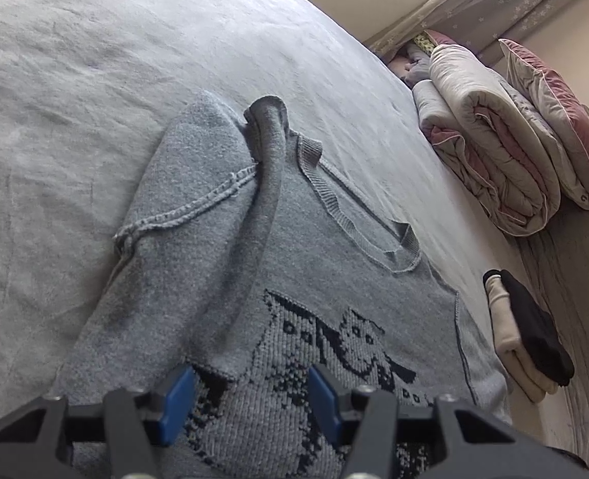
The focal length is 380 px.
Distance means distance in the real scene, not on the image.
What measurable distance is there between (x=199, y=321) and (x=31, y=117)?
0.506 ft

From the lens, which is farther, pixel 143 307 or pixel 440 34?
pixel 440 34

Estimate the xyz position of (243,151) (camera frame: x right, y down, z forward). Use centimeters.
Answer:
(-3.5, -6.3, 26.6)

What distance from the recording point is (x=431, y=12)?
5.922 ft

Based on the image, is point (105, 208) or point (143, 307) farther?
point (105, 208)

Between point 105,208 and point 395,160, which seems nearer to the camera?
point 105,208

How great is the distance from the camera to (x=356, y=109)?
0.631 meters

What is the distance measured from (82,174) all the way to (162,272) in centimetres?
7.4

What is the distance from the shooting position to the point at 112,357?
0.137 metres

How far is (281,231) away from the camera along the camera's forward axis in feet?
0.897

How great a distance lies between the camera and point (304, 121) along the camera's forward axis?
0.430m

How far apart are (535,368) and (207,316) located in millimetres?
553

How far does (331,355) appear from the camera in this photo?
0.776 feet

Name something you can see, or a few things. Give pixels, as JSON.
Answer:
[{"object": "grey knitted sweater", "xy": [255, 279]}]

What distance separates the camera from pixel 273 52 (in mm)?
518

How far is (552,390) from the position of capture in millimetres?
506

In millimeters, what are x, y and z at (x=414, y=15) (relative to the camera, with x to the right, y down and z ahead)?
(717, -1288, 1851)

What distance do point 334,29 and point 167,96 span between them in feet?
3.252
